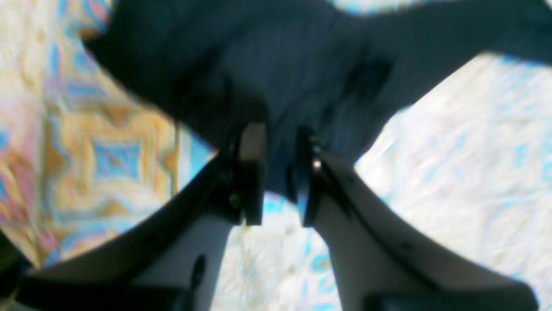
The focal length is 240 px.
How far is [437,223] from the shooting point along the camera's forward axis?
21.1 cm

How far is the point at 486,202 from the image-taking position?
220 millimetres

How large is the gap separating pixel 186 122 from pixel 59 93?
0.08 meters

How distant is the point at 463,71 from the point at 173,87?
243mm

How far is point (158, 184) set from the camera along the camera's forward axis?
0.532 feet

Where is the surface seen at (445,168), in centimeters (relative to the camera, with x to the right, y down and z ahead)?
(15.0, 1.1, 20.9)

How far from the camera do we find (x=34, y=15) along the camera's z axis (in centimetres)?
14.4

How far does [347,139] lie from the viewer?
18.2 centimetres

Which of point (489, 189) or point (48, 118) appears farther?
point (489, 189)

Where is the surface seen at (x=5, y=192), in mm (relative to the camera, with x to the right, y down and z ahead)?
(-171, 23, 145)

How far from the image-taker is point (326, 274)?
0.632ft

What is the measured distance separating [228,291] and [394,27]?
24.6 cm

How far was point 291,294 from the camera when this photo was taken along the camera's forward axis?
7.38 inches

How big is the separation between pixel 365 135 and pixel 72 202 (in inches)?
8.42

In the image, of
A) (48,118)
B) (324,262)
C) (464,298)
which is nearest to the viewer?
(464,298)

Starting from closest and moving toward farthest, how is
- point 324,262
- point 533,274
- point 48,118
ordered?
point 48,118 < point 324,262 < point 533,274

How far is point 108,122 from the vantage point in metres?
0.15

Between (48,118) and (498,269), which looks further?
(498,269)

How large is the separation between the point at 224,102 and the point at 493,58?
0.807 ft

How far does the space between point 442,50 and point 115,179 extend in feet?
0.91

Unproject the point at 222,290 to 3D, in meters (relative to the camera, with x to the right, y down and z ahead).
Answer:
(-0.040, 0.101, 0.176)

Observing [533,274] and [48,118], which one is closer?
[48,118]

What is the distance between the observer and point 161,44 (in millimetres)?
157
